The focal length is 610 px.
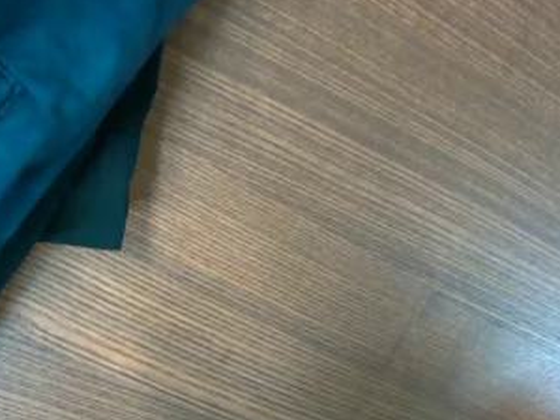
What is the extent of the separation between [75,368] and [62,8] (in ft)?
0.502

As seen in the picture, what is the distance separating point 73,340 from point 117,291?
0.091 ft

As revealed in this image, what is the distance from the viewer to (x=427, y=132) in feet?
0.937

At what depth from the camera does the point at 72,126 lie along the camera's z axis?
18.4 cm

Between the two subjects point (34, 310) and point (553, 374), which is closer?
point (34, 310)

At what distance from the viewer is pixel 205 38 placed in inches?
10.01

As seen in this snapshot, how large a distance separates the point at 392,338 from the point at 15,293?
17.3 cm

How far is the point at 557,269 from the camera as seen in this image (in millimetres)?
314

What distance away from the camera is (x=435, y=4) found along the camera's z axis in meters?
0.278

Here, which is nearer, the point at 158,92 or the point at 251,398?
the point at 158,92

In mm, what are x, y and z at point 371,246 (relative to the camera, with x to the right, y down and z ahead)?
(43, 17, 286)

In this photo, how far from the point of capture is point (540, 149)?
302 mm

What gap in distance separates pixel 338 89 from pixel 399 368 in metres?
0.139

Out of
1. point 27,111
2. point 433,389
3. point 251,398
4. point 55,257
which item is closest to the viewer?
point 27,111

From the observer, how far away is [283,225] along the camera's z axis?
27.4cm

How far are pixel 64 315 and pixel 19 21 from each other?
0.422 feet

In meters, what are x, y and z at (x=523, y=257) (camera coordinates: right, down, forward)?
(0.124, 0.024, 0.308)

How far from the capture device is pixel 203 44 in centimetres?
25.5

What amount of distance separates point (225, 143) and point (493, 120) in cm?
13.0

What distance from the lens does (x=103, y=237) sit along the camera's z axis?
0.732 feet

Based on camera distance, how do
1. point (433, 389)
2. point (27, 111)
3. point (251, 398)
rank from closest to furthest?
point (27, 111) < point (251, 398) < point (433, 389)

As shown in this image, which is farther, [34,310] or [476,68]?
[476,68]

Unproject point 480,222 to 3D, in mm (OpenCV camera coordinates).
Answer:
(98, 6, 299)
